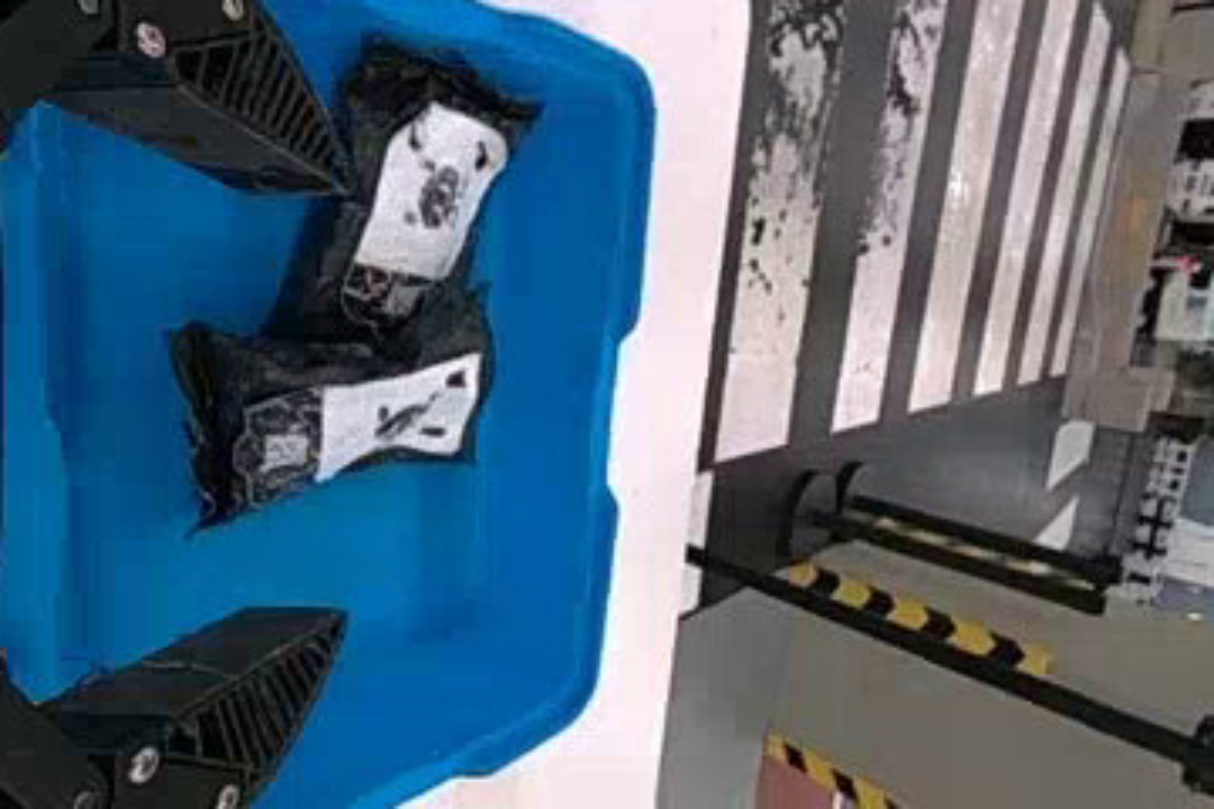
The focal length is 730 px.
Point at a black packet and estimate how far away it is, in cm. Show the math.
Position in the image: (311, 412)
Edge pixels: (189, 427), (489, 383)
Apparent size = sqrt((489 - 189)**2 + (427 - 383)**2) = 303 px
Actual size ~ 11.2 cm
Distance from the camera = focal length * actual size / apparent size = 730 * 11.2 / 303 = 27.0 cm
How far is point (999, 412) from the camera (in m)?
4.333
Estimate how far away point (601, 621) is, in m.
0.372
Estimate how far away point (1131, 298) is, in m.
6.468
